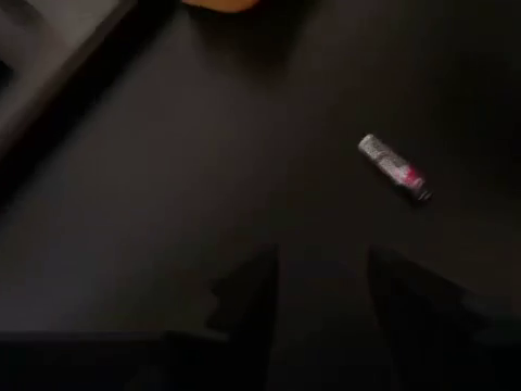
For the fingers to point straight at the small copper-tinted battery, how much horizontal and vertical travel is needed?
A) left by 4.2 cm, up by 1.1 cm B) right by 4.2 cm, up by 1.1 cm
B
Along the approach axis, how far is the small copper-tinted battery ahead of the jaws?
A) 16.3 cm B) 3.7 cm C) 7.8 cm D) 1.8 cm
C
